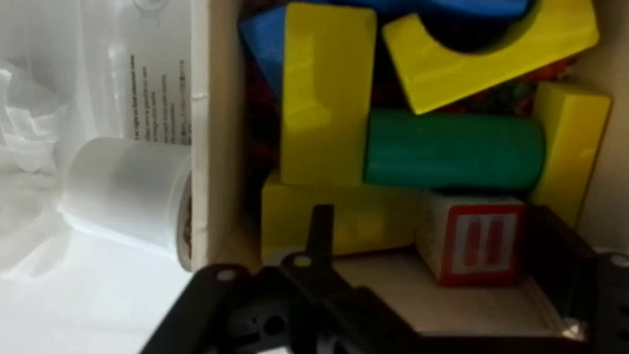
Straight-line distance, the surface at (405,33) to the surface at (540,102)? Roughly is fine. 6 centimeters.
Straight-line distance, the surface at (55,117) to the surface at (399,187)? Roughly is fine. 14 centimeters.
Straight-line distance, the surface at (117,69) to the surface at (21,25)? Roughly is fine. 4 centimeters.
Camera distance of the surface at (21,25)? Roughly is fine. 20 centimeters.
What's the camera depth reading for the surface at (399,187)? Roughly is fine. 16 centimeters.
